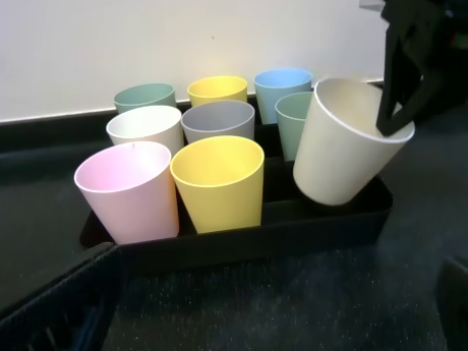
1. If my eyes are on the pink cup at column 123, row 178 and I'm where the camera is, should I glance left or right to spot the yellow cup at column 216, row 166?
right
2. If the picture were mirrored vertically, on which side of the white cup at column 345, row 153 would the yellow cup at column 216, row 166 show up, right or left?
left
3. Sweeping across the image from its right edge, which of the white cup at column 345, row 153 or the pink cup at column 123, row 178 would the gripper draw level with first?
the white cup
